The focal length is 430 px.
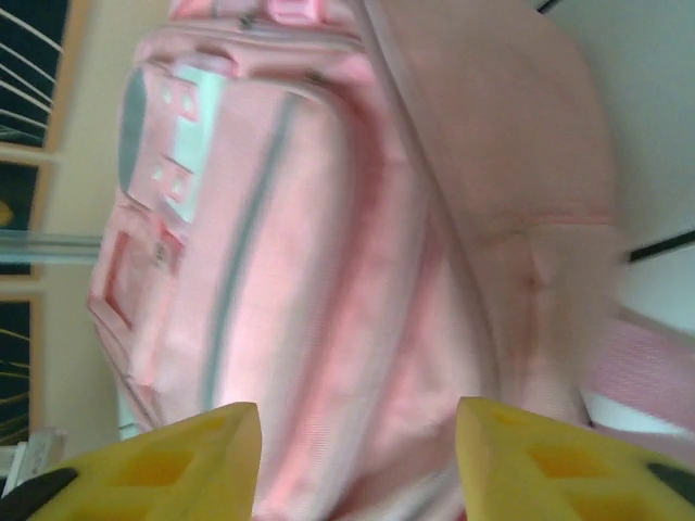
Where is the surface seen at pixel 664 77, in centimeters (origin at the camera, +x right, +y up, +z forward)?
(9.9, 5.8, 13.2)

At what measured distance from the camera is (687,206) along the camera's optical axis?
0.127 m

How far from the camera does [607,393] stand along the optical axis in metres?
0.142

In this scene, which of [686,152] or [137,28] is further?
[137,28]

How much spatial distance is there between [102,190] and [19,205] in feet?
0.423

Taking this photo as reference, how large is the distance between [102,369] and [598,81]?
31.99 inches

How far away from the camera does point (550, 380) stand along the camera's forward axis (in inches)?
5.84

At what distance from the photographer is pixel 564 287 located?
150 millimetres

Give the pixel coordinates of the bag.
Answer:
[326, 251]

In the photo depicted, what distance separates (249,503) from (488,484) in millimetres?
47

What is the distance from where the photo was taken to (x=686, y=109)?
128mm

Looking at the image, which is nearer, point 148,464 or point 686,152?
point 148,464

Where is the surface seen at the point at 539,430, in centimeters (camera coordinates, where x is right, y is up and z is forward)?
(3.3, -2.8, 7.3)

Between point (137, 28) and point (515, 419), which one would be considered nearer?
point (515, 419)

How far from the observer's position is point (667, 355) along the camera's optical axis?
130 millimetres

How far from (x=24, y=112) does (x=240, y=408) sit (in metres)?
0.543

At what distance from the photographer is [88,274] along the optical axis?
2.554ft

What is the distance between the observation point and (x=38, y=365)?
68.8 cm
